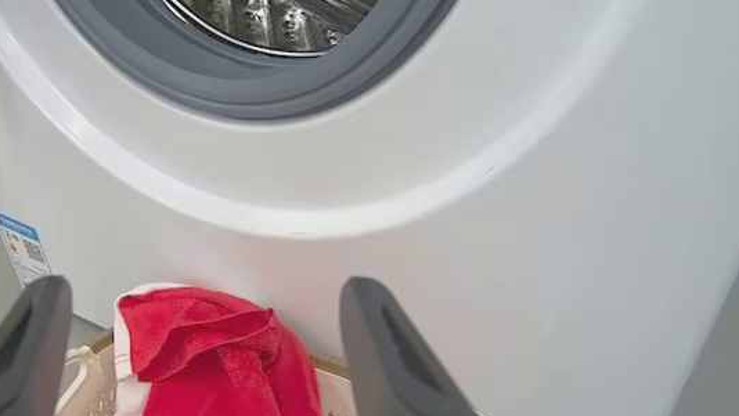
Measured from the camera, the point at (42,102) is 468 millimetres away.
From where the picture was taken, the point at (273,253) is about 449 millimetres away.
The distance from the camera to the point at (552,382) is 409 millimetres.
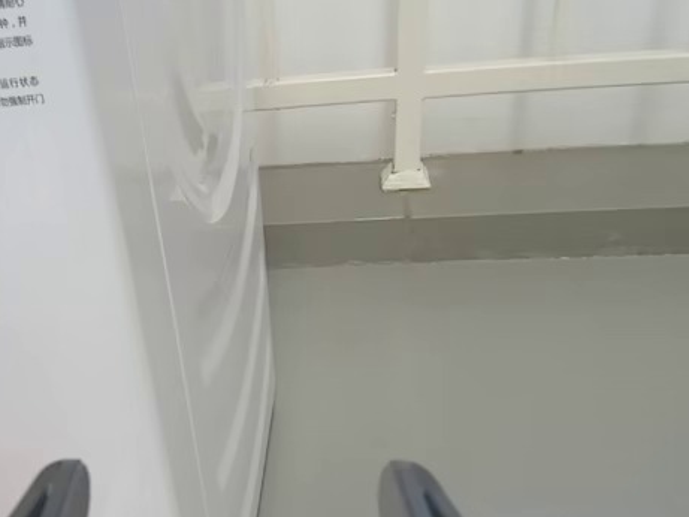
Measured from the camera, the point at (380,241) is 1088 millimetres away.
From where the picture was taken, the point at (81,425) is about 325 millimetres away.
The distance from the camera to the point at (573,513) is 672 millimetres.
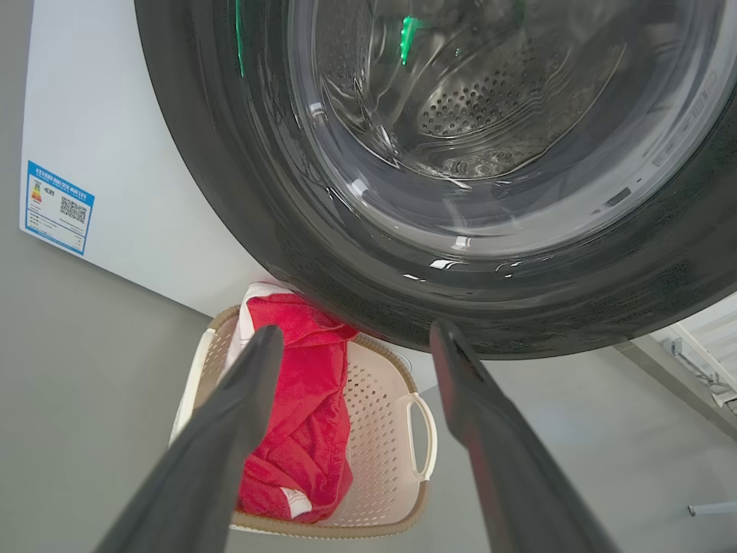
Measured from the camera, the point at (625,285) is 318 millimetres away.
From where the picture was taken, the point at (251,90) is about 257 millimetres away.
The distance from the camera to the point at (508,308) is 355 millimetres.
